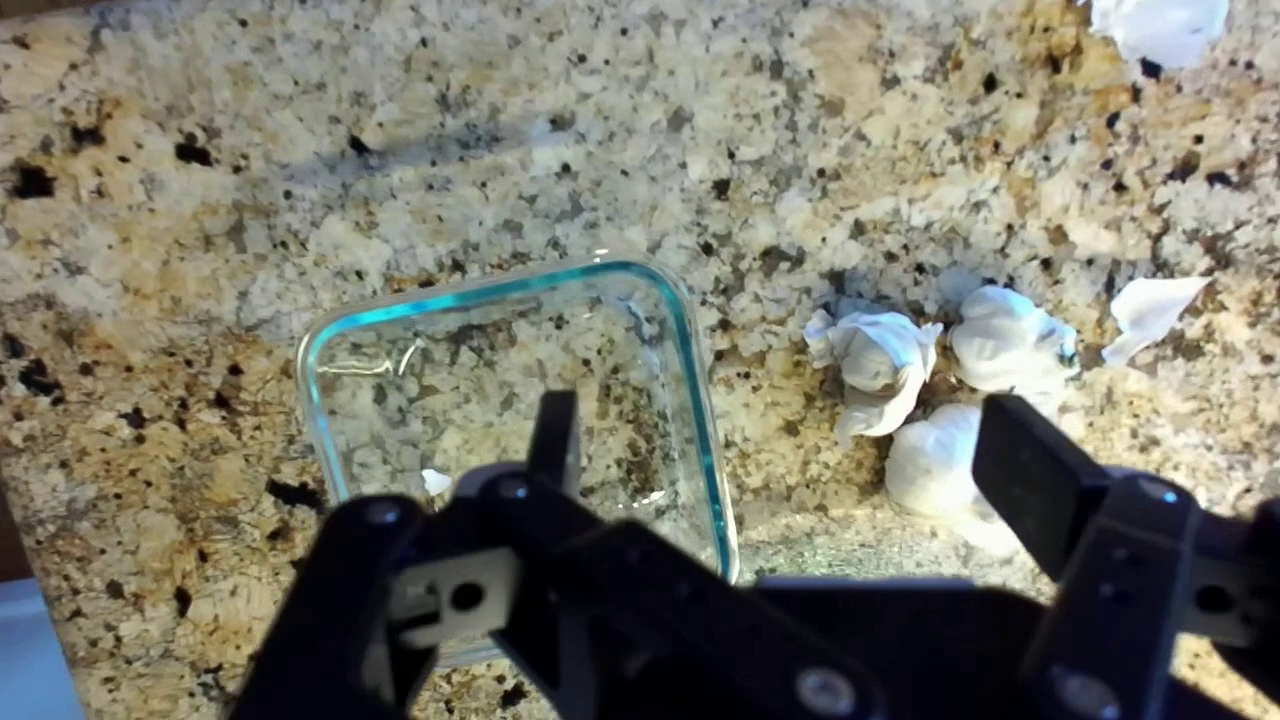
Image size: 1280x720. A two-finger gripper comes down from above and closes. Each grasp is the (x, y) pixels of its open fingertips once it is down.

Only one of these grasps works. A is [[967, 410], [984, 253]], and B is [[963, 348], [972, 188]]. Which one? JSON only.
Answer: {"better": "A", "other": "finger_hits_object"}

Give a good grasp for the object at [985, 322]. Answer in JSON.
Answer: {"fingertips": [[965, 405], [1029, 273]]}

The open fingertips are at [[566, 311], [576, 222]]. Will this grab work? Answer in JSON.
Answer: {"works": true}

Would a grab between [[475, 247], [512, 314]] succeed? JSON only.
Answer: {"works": true}

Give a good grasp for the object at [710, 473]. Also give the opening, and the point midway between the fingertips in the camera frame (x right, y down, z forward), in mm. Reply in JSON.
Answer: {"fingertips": [[555, 310], [570, 226]], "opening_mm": 37, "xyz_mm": [-35, -41, 318]}

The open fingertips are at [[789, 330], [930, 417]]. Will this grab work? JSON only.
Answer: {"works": true}

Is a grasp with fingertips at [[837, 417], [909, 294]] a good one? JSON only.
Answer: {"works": false, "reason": "slips"}

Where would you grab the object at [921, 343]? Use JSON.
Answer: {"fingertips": [[874, 451], [875, 279]]}

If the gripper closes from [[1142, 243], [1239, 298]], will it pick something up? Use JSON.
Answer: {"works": false, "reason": "slips"}

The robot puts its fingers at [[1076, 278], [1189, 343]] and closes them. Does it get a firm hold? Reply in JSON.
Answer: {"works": true}

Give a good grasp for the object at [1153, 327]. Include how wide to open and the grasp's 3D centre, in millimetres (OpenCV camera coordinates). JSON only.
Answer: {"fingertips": [[1090, 279], [1186, 325]], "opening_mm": 53, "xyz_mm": [232, -28, 345]}

